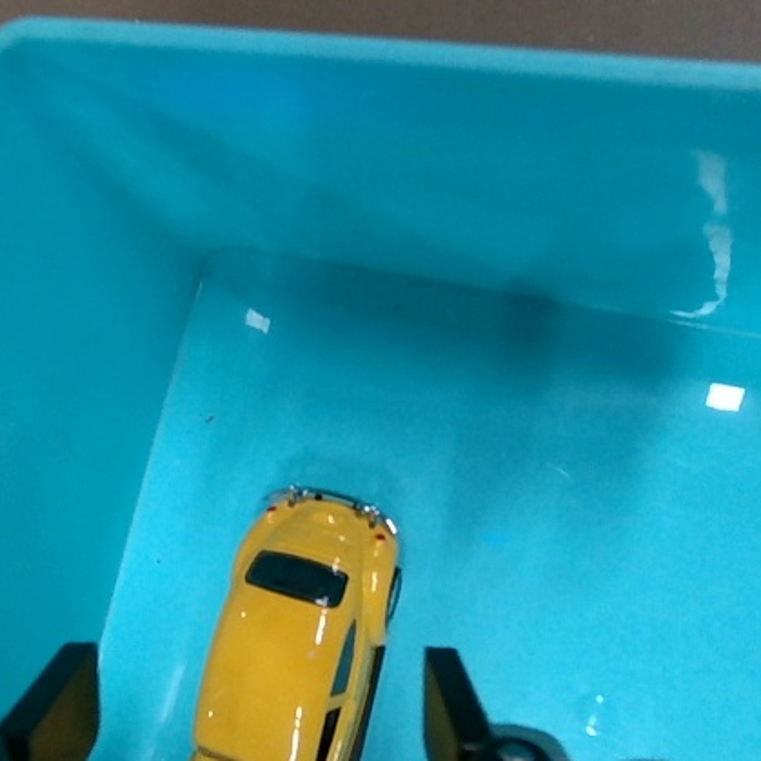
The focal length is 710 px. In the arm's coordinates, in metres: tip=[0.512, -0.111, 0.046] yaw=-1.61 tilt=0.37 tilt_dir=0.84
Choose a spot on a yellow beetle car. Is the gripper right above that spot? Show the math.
Yellow beetle car: pixel (296, 651)
Where the gripper would land: (289, 657)
Offset right in the picture ~ 0.003 m
Offset up in the picture ~ 0.002 m
Picture right, in the arm's axes = (cos(yaw), sin(yaw)) = (cos(-1.61), sin(-1.61)) = (-0.039, -0.999)
Picture up, in the arm's axes = (-sin(yaw), cos(yaw)) = (0.999, -0.039)
Move = offset right * picture right + offset up * picture up = 0.003 * (-0.039, -0.999) + 0.002 * (0.999, -0.039) = (0.002, -0.003) m
Goal = tip + move = (0.512, -0.111) + (0.002, -0.003) = (0.514, -0.114) m
Length of the move = sqrt(0.002**2 + (-0.003)**2) = 0.004 m
Lined up (within 0.02 m)? 0.004 < 0.02, so yes
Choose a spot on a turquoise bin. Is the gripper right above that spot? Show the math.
Turquoise bin: pixel (551, 306)
Where the gripper would land: (289, 657)
Offset right in the picture ~ 0.070 m
Offset up in the picture ~ 0.095 m
Picture right, in the arm's axes = (cos(yaw), sin(yaw)) = (cos(-1.61), sin(-1.61)) = (-0.039, -0.999)
Picture up, in the arm's axes = (-sin(yaw), cos(yaw)) = (0.999, -0.039)
Move = offset right * picture right + offset up * picture up = 0.070 * (-0.039, -0.999) + 0.095 * (0.999, -0.039) = (0.092, -0.074) m
Goal = tip + move = (0.512, -0.111) + (0.092, -0.074) = (0.604, -0.185) m
Length of the move = sqrt(0.092**2 + (-0.074)**2) = 0.118 m
Lined up (within 0.02 m)? 0.118 >= 0.02, so no
